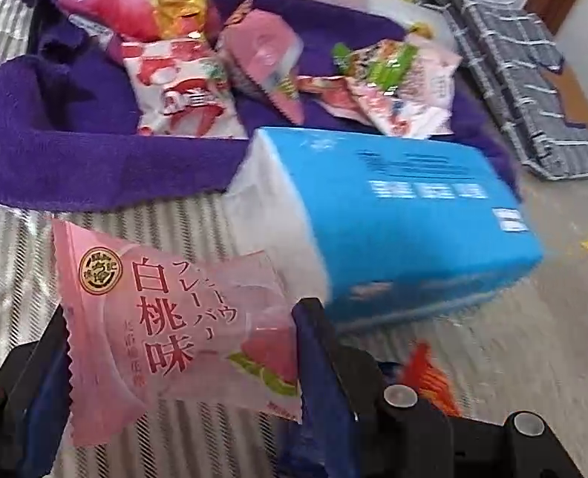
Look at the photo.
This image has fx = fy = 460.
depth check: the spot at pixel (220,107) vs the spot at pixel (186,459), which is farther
The spot at pixel (220,107)
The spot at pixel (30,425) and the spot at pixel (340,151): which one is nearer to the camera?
The spot at pixel (30,425)
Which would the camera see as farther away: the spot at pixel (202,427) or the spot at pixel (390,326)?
The spot at pixel (390,326)
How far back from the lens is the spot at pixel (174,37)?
9.4 in
